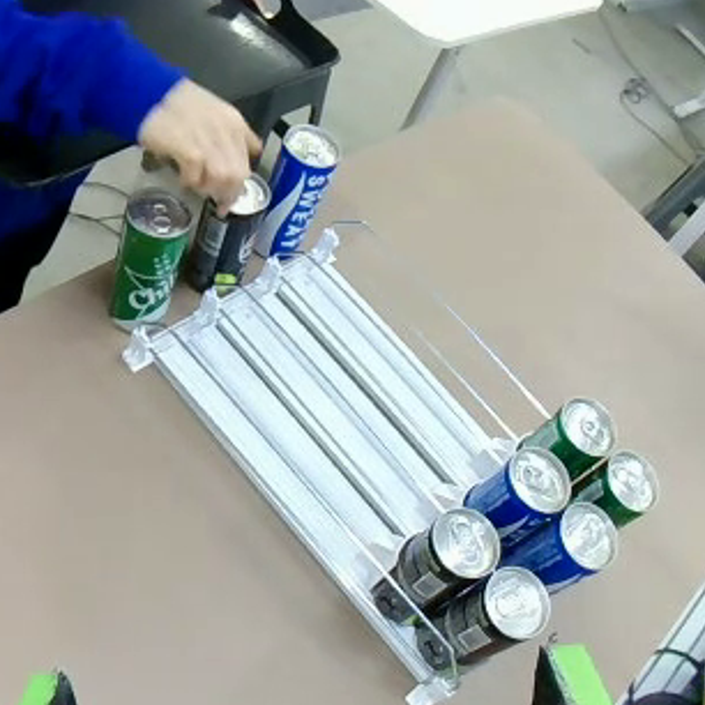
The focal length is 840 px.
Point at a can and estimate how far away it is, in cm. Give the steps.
Position in the image: (155, 226)
Endpoints: (118, 253), (179, 267)
Apparent span = sqrt((179 - 118)^2 + (267 - 253)^2) = 63 px
True span: about 4.8 cm
Depth = focal length * true span / apparent span = 840 * 4.8 / 63 = 64.0 cm
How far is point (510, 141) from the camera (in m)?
0.988
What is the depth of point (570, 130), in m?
2.640
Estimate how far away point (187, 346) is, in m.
0.711
